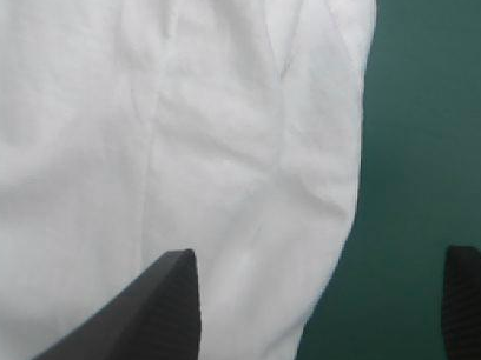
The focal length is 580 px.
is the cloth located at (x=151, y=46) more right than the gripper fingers No
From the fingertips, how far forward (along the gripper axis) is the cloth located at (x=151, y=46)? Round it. 4 inches from the fingertips.
